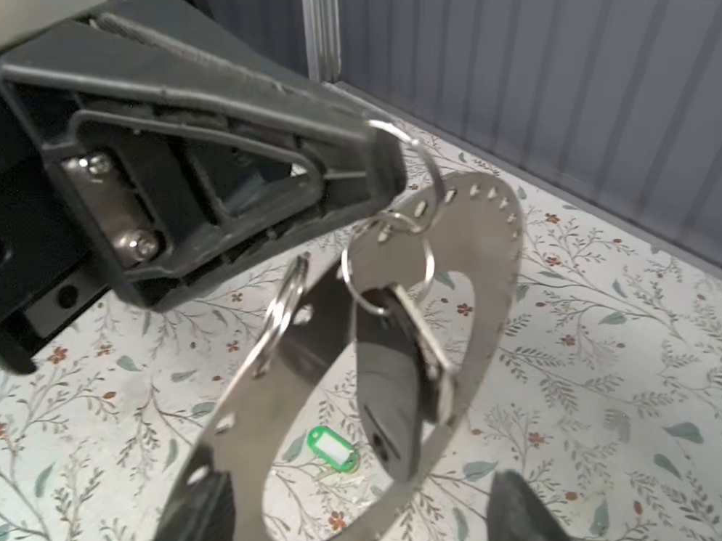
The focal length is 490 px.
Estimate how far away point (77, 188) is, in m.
0.11
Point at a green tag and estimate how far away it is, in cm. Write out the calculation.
Position in the image: (331, 447)
Endpoints: (308, 432), (357, 467)
Apparent size = √((357 − 308)² + (467 − 432)²) = 60 px
True size ≈ 5.1 cm
Depth = focal length × true size / apparent size = 490 × 5.1 / 60 = 41.6 cm
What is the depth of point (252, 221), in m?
0.11
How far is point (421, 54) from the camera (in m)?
0.80
